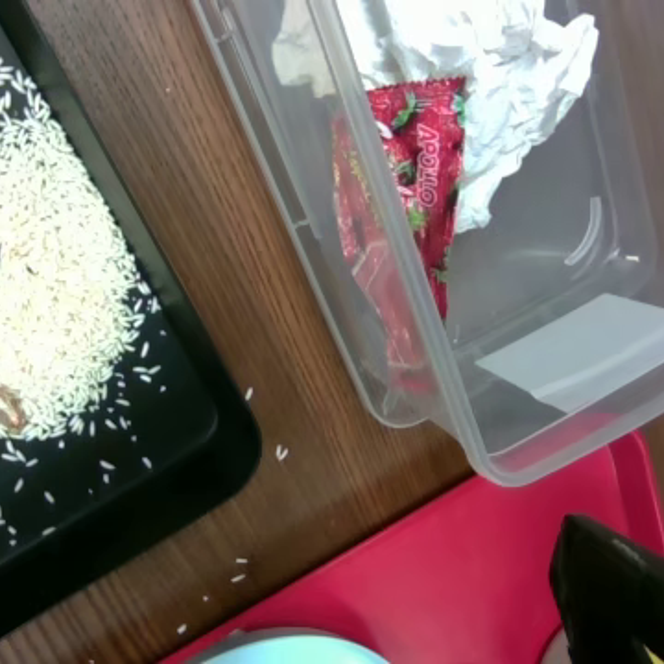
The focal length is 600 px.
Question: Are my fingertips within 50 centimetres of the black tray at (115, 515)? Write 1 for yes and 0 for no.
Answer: 1

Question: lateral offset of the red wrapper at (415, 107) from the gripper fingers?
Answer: right 6.3 centimetres

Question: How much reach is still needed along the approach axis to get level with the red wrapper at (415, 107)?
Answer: 19.7 centimetres

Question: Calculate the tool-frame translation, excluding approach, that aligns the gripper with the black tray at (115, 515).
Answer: left 7.0 centimetres / down 12.4 centimetres

